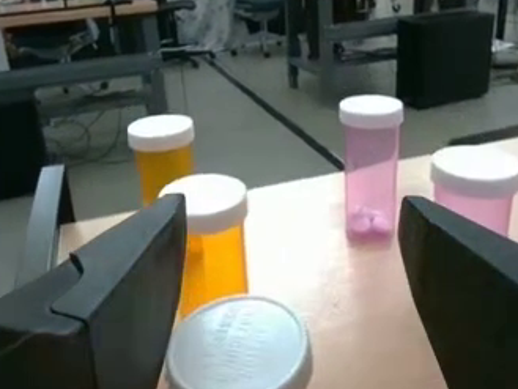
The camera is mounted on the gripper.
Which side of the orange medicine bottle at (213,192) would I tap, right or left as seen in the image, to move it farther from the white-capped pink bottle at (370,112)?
right
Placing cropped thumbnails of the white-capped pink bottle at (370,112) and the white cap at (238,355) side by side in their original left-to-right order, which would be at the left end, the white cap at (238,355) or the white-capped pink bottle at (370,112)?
the white cap
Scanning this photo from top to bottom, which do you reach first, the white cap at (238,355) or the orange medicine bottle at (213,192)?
the orange medicine bottle
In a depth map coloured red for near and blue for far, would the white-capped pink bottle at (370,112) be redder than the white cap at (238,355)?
no
